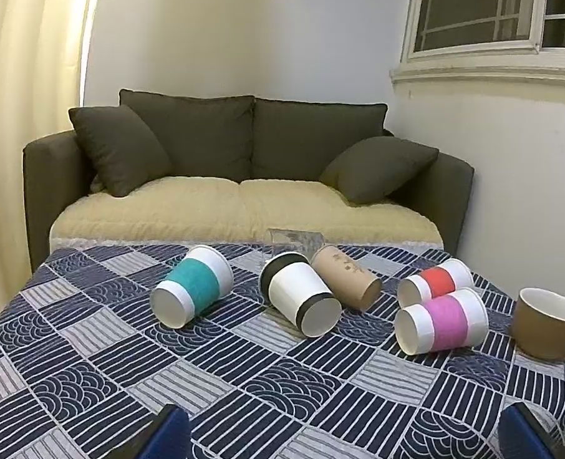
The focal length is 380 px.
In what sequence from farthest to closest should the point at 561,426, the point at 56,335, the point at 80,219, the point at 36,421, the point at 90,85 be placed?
the point at 90,85 > the point at 80,219 > the point at 56,335 > the point at 561,426 > the point at 36,421

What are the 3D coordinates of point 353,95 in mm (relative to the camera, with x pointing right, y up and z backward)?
(300, 622, -1678)

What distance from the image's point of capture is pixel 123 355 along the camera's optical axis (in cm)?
37.1

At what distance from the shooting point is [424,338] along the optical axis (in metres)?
0.38

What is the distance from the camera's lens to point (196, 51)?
151.4 centimetres

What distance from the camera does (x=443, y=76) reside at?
129.2cm

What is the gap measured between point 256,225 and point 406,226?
0.44 metres

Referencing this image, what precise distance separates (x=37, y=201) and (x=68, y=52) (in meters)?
0.90

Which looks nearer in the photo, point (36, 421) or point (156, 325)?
point (36, 421)

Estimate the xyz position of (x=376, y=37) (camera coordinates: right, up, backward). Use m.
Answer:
(0.393, 0.912, -1.605)

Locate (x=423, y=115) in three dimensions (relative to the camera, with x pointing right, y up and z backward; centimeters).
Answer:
(54.1, 47.9, -143.5)

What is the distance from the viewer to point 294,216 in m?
1.09

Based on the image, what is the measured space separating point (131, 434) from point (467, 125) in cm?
127.1

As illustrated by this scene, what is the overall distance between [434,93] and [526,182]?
2.017 ft

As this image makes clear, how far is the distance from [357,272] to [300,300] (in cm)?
10.9

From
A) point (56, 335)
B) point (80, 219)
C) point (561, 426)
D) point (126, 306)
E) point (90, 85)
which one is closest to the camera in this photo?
point (561, 426)

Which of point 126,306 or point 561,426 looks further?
point 126,306

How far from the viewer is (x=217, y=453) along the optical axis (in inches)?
10.09

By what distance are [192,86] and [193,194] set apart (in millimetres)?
647

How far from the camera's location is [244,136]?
150.7cm

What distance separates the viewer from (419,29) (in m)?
1.49

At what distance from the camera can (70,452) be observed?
0.23 m

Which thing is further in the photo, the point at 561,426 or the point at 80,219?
the point at 80,219
